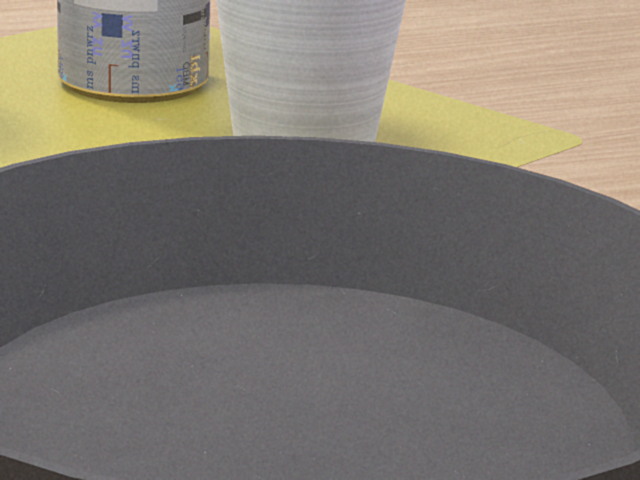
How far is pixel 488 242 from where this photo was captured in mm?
561

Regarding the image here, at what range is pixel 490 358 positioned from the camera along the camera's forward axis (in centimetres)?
52.8

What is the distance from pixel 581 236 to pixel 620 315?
0.033 meters

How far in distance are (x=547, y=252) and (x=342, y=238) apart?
2.69 inches

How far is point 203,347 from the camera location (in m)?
0.526

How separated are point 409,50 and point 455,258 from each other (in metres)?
0.310

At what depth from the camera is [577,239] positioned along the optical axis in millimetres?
543

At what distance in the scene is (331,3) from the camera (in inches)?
25.25

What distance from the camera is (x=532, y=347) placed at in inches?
21.13

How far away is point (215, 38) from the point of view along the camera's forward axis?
0.862m

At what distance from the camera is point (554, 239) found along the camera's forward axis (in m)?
0.548

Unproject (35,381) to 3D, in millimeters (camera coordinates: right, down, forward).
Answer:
(-80, 40, 500)

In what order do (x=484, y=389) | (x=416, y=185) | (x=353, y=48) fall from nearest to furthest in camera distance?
(x=484, y=389), (x=416, y=185), (x=353, y=48)

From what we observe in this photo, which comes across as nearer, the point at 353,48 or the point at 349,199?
the point at 349,199

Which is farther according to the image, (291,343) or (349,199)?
(349,199)

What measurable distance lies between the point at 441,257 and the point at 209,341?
84mm

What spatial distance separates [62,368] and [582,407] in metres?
0.148

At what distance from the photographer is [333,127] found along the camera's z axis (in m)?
0.668

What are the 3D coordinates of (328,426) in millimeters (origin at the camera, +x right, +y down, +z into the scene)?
(2, 50, 483)

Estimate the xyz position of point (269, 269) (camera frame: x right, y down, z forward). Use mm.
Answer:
(-16, 9, 574)

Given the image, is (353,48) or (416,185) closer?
(416,185)

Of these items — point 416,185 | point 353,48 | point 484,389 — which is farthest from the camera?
point 353,48

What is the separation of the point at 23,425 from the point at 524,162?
295 mm
